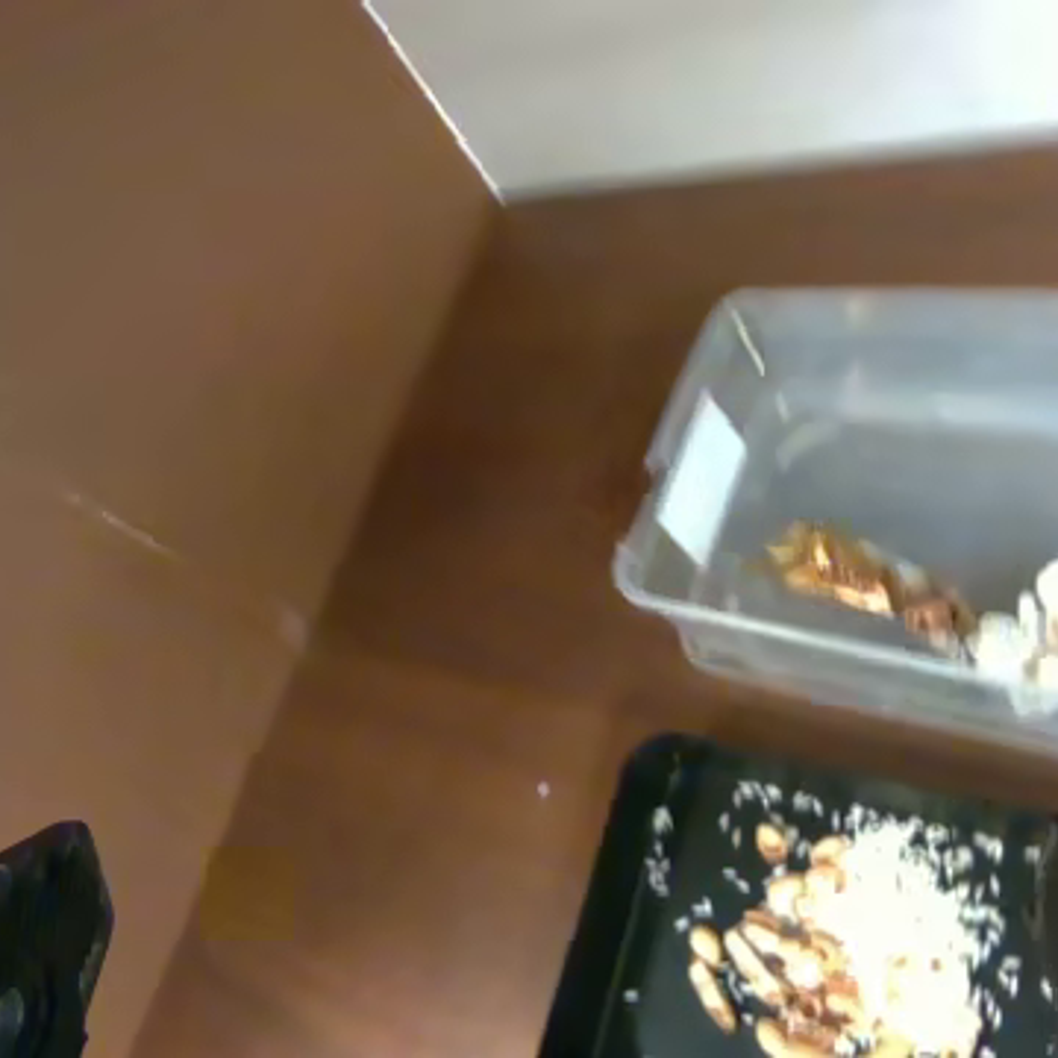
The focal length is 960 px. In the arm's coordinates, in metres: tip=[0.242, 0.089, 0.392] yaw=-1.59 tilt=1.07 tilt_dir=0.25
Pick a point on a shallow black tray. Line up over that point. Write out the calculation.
Shallow black tray: pixel (624, 1012)
Where the gripper would land: (969, 1056)
Error right in the picture ≈ -0.159 m
Error up in the picture ≈ 0.022 m
Picture right, in the arm's axes = (cos(yaw), sin(yaw)) = (cos(-1.59), sin(-1.59)) = (-0.019, -1.000)
Picture up, in the arm's axes = (-sin(yaw), cos(yaw)) = (1.000, -0.019)
Move = error right × picture right + error up × picture up = -0.159 × (-0.019, -1.000) + 0.022 × (1.000, -0.019) = (0.025, 0.159) m
New position = tip + move = (0.242, 0.089) + (0.025, 0.159) = (0.267, 0.248) m
Distance to move = √(0.025² + 0.159²) = 0.161 m
Lined up already (within 0.02 m)? 0.161 ≥ 0.02, so no
